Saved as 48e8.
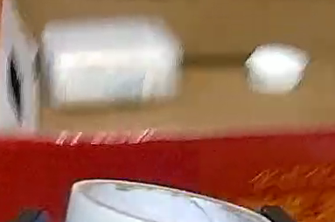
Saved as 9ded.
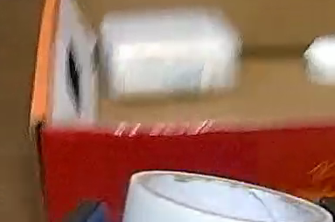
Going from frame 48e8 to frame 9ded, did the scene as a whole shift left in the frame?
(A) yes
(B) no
B

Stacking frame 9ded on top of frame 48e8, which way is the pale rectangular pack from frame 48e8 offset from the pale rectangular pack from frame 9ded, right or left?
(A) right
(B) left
B

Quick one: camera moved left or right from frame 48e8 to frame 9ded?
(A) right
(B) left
B

